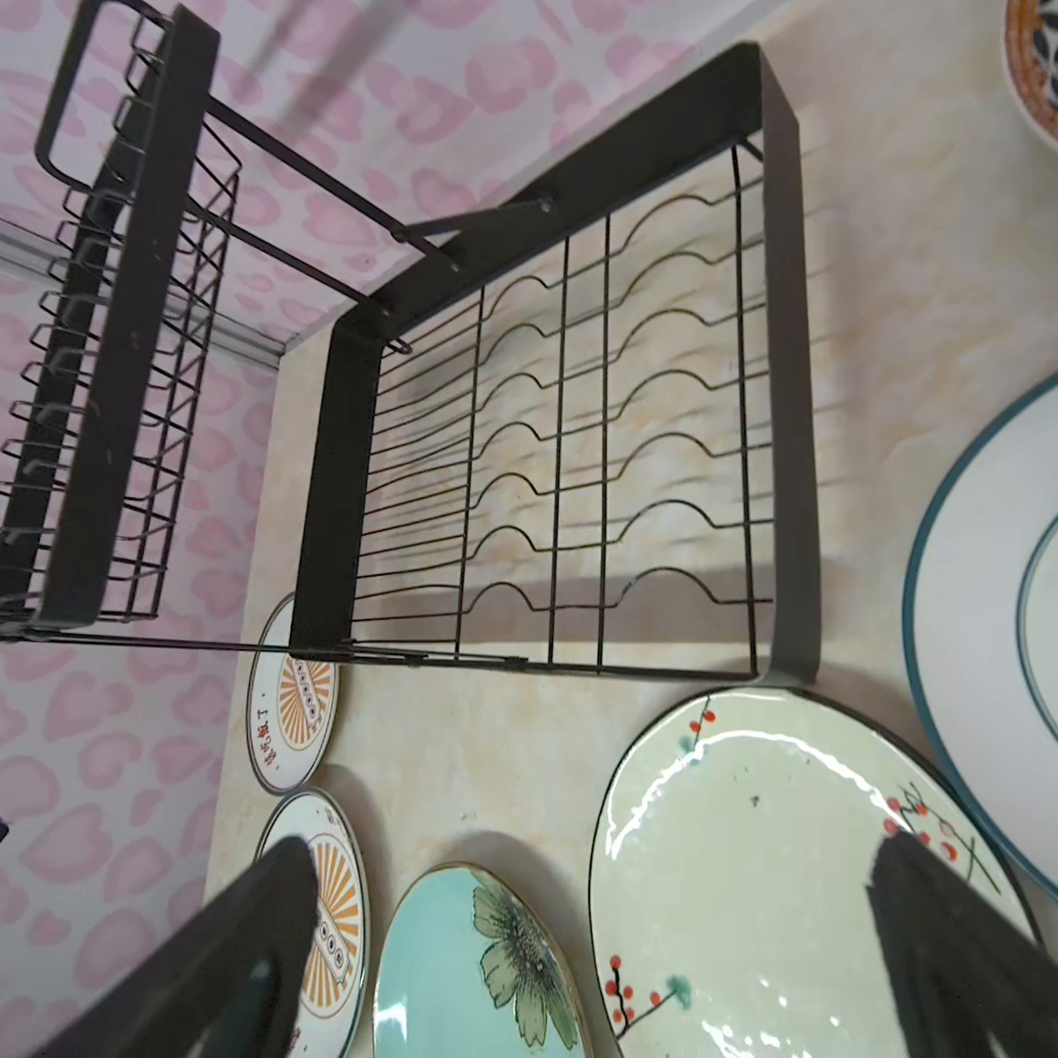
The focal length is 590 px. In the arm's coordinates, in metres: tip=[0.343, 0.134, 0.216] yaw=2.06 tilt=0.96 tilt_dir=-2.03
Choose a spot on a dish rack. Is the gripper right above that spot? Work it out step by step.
Dish rack: at (479, 523)
Spot straight below the gripper: (899, 774)
Gap right in the image ~ -0.275 m
Gap up in the image ~ 0.146 m
Image right, in the arm's axes = (cos(yaw), sin(yaw)) = (cos(2.06), sin(2.06)) = (-0.470, 0.883)
Image up, in the arm's axes = (-sin(yaw), cos(yaw)) = (-0.883, -0.470)
Move = gap right * image right + gap up * image up = -0.275 * (-0.470, 0.883) + 0.146 * (-0.883, -0.470) = (0.000, -0.311) m
Target = tip + move = (0.343, 0.134) + (0.000, -0.311) = (0.343, -0.177) m
Distance to move = sqrt(0.000**2 + (-0.311)**2) = 0.311 m
Lined up (within 0.02 m)? 0.311 >= 0.02, so no
